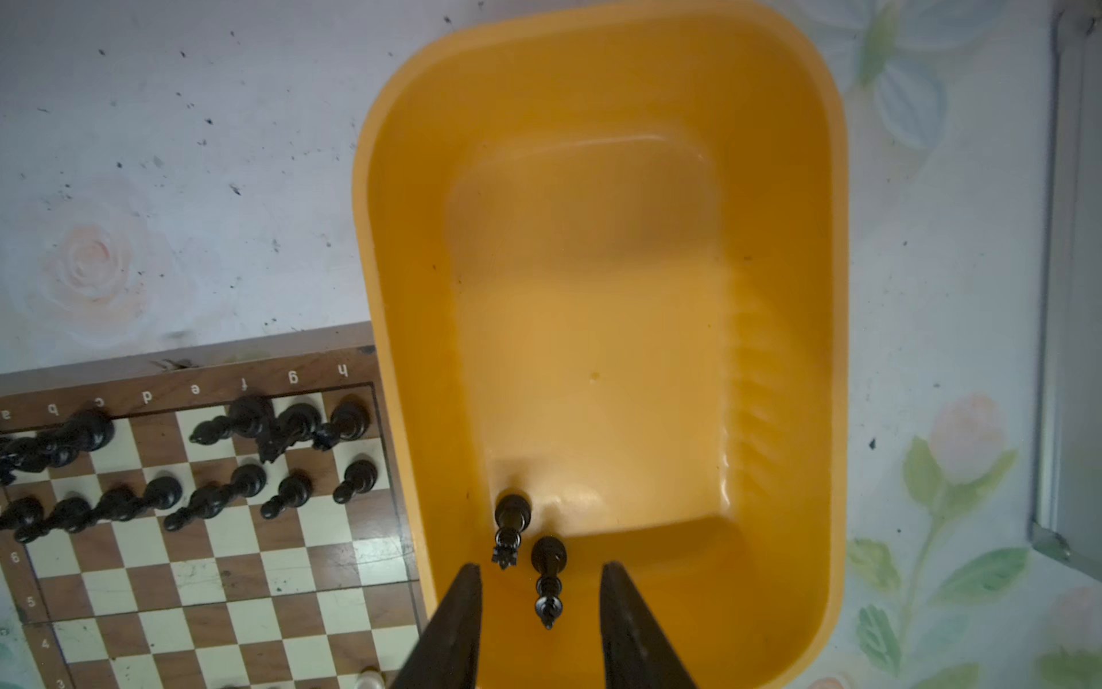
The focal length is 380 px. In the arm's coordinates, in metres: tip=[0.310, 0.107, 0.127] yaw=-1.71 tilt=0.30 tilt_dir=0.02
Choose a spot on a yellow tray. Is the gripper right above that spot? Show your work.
Yellow tray: at (595, 300)
Where the gripper would land: (546, 426)
Offset right in the image ≈ 0.025 m
Offset up in the image ≈ 0.062 m
Image right, in the arm's axes = (cos(yaw), sin(yaw)) = (cos(-1.71), sin(-1.71)) = (-0.139, -0.990)
Image up, in the arm's axes = (-sin(yaw), cos(yaw)) = (0.990, -0.139)
Move = offset right * image right + offset up * image up = 0.025 * (-0.139, -0.990) + 0.062 * (0.990, -0.139) = (0.058, -0.033) m
New position = tip + move = (0.310, 0.107) + (0.058, -0.033) = (0.368, 0.074) m
Length of the move = sqrt(0.058^2 + (-0.033)^2) = 0.067 m
Lined up (within 0.02 m)? 0.067 >= 0.02, so no
